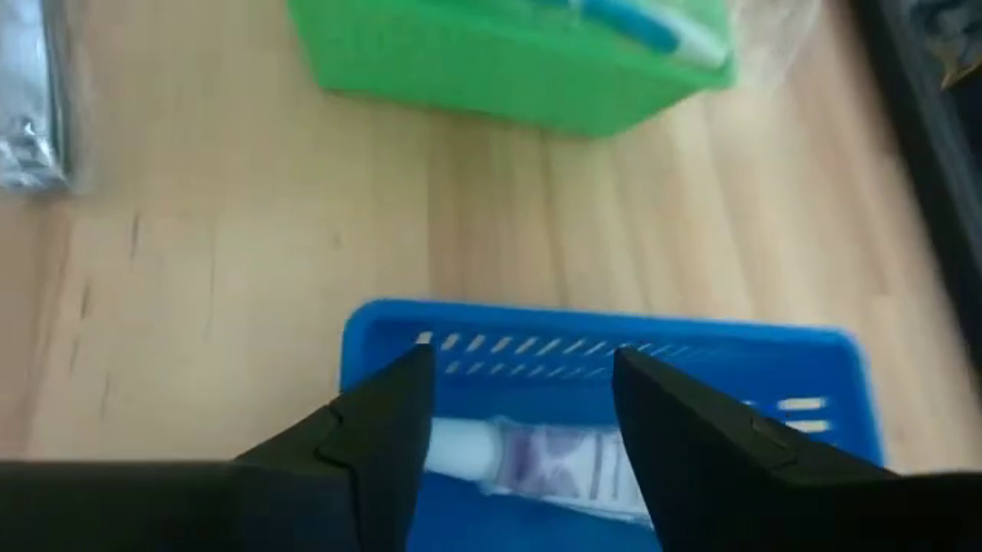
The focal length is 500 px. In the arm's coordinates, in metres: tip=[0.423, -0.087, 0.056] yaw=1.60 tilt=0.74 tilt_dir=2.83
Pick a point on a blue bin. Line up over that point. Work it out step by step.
Blue bin: pixel (616, 333)
Where the gripper would land: (470, 388)
Error right in the picture ~ 0.028 m
Error up in the picture ~ 0.011 m
Picture right, in the arm's axes = (cos(yaw), sin(yaw)) = (cos(1.60), sin(1.60)) = (-0.029, 1.000)
Picture up, in the arm's axes = (-sin(yaw), cos(yaw)) = (-1.000, -0.029)
Move = error right * picture right + error up * picture up = 0.028 * (-0.029, 1.000) + 0.011 * (-1.000, -0.029) = (-0.012, 0.028) m
Goal = tip + move = (0.423, -0.087) + (-0.012, 0.028) = (0.411, -0.059) m
Distance to move = sqrt((-0.012)**2 + 0.028**2) = 0.030 m
Lined up before moving (within 0.02 m)? 0.030 >= 0.02, so no
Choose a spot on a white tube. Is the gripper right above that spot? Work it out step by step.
White tube: pixel (536, 457)
Where the gripper would land: (470, 388)
Error right in the picture ~ 0.018 m
Error up in the picture ~ -0.020 m
Picture right, in the arm's axes = (cos(yaw), sin(yaw)) = (cos(1.60), sin(1.60)) = (-0.029, 1.000)
Picture up, in the arm's axes = (-sin(yaw), cos(yaw)) = (-1.000, -0.029)
Move = error right * picture right + error up * picture up = 0.018 * (-0.029, 1.000) + (-0.020) * (-1.000, -0.029) = (0.019, 0.019) m
Goal = tip + move = (0.423, -0.087) + (0.019, 0.019) = (0.442, -0.068) m
Distance to move = sqrt(0.019**2 + 0.019**2) = 0.027 m
Lined up (within 0.02 m)? 0.027 >= 0.02, so no
